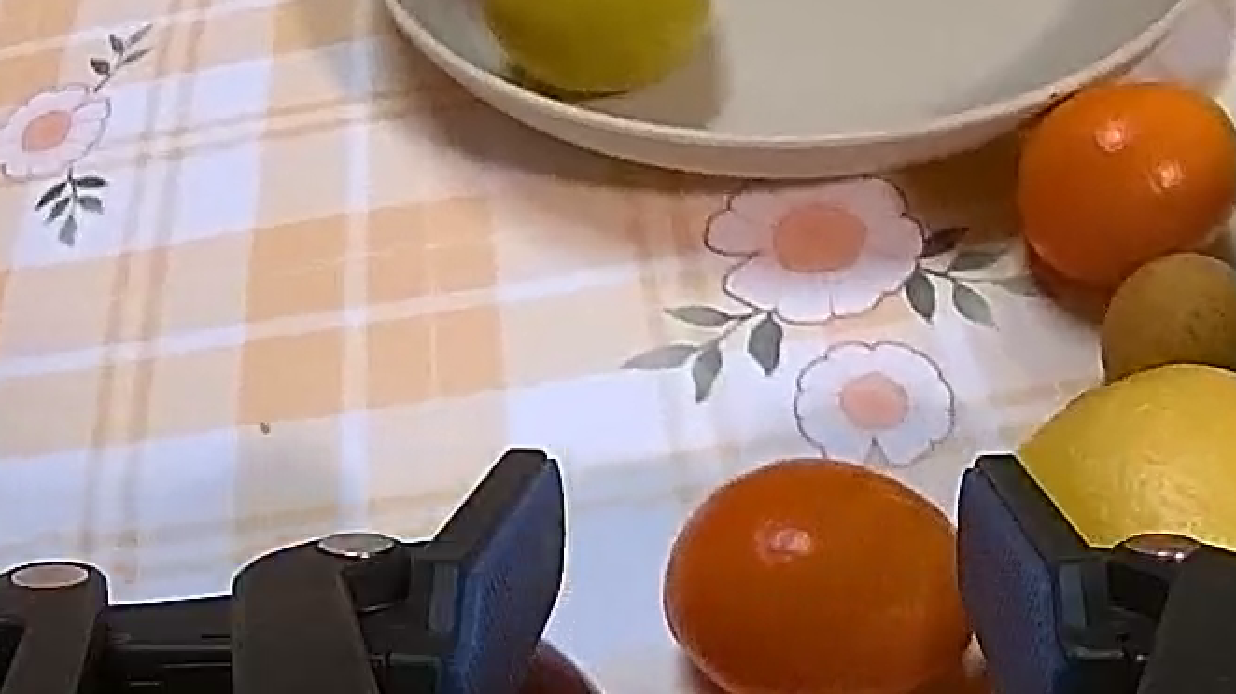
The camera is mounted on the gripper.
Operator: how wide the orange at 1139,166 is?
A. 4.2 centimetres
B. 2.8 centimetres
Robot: A. 4.2 centimetres
